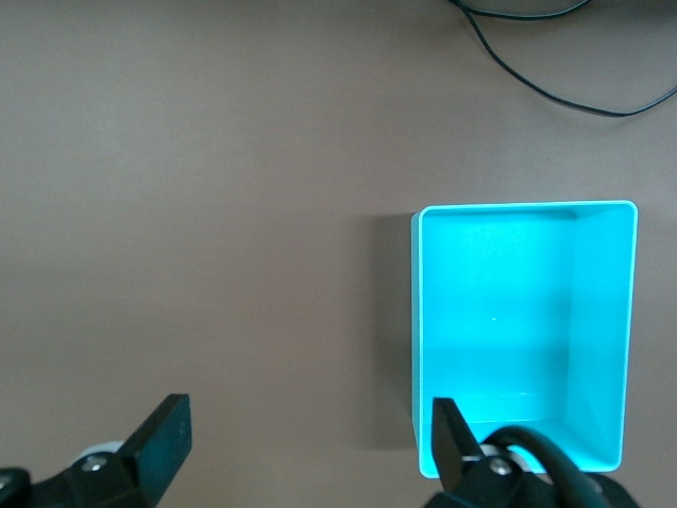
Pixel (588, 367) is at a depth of 52 centimeters.
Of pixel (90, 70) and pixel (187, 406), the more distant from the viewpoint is pixel (90, 70).
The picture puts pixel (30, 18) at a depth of 51 centimeters.
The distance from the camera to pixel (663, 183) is 54 centimeters.
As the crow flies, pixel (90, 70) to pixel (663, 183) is 76 centimeters.
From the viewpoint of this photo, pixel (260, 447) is 57 centimeters away.
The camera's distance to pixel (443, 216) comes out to 54 centimeters.
